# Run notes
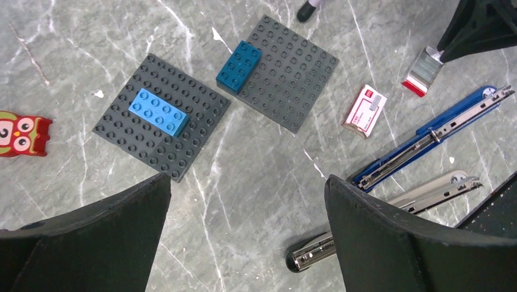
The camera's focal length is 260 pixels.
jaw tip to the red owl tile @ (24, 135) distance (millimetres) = 322
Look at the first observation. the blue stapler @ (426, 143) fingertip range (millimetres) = 315
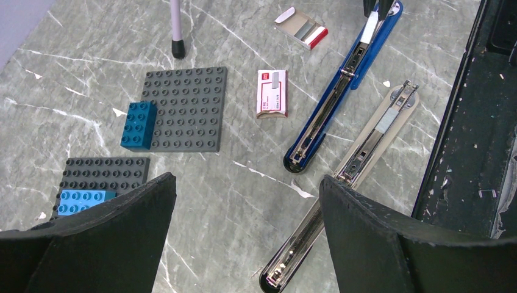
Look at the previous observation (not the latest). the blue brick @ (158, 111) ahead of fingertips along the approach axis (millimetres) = 154
